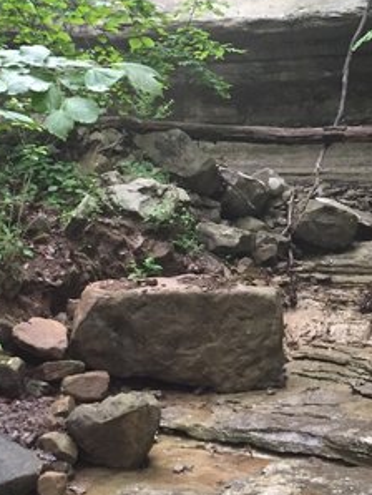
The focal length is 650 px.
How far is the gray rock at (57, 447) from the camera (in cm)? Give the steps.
Edge pixels: (39, 436), (77, 461)
True size ≈ 29.5 cm
Apparent size = √((77 - 39)² + (461 - 436)²) = 45 px
Depth = focal length × true size / apparent size = 650 × 29.5 / 45 = 426.1 cm
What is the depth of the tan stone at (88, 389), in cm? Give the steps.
Edge pixels: (60, 389), (110, 385)
True size ≈ 38.7 cm
Apparent size = √((110 - 60)² + (389 - 385)²) = 50 px
Depth = focal length × true size / apparent size = 650 × 38.7 / 50 = 503.1 cm
